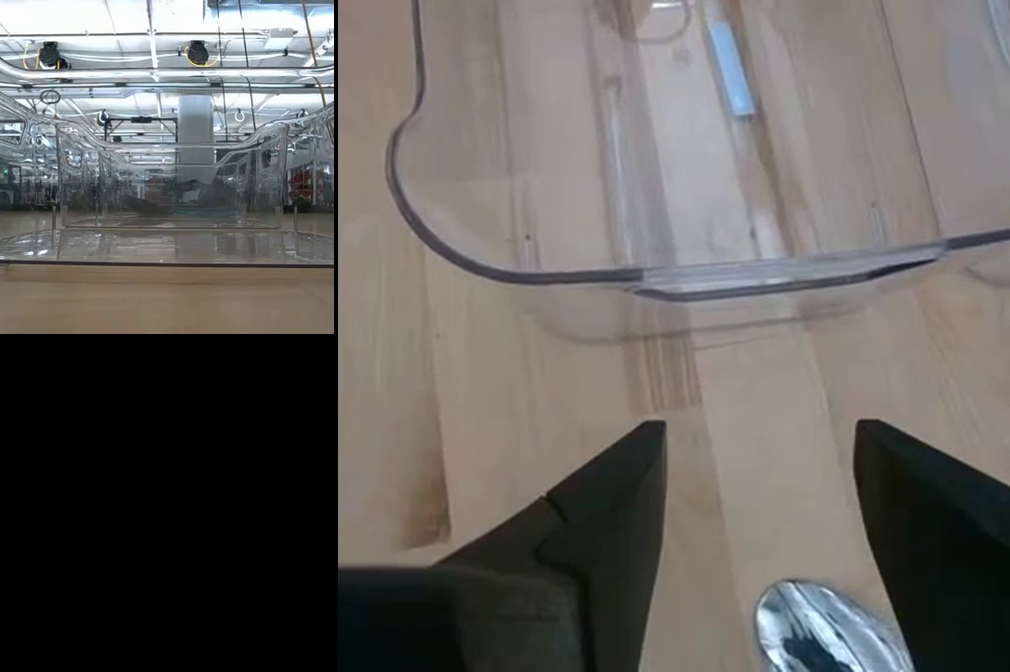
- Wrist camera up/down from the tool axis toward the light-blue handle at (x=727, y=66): up
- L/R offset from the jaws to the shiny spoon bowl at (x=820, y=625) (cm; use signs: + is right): 3.0
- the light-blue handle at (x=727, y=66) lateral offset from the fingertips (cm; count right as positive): -0.1
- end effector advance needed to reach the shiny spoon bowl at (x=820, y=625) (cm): 6.6
